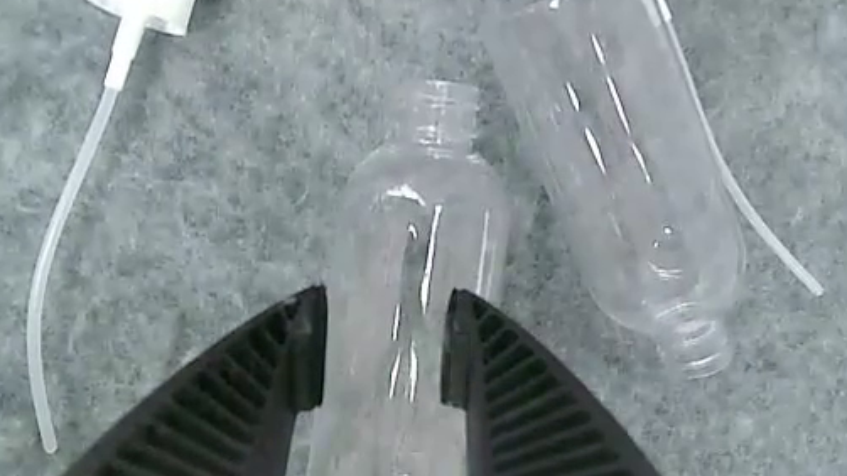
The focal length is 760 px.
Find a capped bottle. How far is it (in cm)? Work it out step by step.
Location: (613, 142)
Endpoints: (556, 207), (714, 143)
Size in pixels = sqrt((714 - 556)^2 + (207 - 143)^2) = 170 px
Actual size: about 5.2 cm
Distance from the camera = focal length * actual size / size in pixels = 760 * 5.2 / 170 = 23.2 cm
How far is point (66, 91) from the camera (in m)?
0.186
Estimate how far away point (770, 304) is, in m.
0.233
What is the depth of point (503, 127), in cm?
21.0
